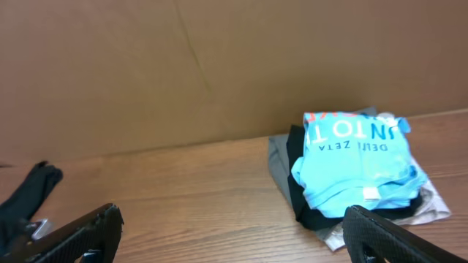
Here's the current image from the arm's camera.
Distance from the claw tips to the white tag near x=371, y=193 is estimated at forty-one centimetres.
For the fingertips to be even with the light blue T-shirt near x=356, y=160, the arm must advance thirty-one centimetres.
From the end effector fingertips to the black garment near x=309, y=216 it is forty-two centimetres.
